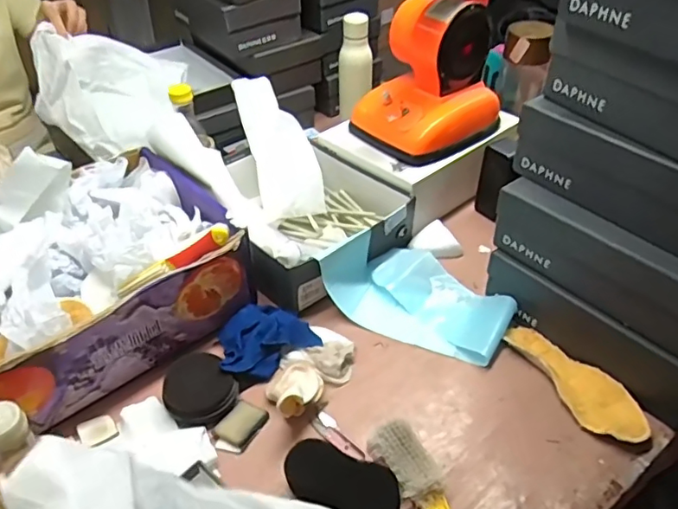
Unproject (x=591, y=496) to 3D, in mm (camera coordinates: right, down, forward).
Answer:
(271, 261, 592)

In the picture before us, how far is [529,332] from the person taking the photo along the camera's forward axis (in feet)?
2.496

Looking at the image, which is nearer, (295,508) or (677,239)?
(295,508)

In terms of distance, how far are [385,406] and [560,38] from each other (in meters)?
0.471

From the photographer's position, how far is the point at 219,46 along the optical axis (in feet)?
3.540

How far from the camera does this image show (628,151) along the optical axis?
620 millimetres

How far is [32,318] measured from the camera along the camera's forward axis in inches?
24.52

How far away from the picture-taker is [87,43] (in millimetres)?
946

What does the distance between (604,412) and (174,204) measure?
0.642m

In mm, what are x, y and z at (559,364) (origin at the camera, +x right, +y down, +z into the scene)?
(284, 142, 719)

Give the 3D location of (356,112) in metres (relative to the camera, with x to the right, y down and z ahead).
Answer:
(0.029, -0.238, 0.962)

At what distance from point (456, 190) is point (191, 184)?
0.474 meters

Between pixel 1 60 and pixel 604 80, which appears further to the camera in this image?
pixel 1 60

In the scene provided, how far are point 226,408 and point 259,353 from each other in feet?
0.264

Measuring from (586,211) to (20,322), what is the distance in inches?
26.09

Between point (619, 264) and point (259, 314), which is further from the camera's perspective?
point (259, 314)

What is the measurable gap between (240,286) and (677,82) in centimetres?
54.8

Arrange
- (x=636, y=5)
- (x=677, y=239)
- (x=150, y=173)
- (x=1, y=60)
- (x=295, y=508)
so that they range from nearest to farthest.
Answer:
(x=295, y=508) → (x=636, y=5) → (x=677, y=239) → (x=150, y=173) → (x=1, y=60)

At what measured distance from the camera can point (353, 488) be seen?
1.938 feet

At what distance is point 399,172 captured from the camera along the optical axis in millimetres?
892

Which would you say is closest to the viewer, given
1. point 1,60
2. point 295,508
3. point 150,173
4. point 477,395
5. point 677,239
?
point 295,508

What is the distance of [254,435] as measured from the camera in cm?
66.0

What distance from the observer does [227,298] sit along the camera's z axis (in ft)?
2.502
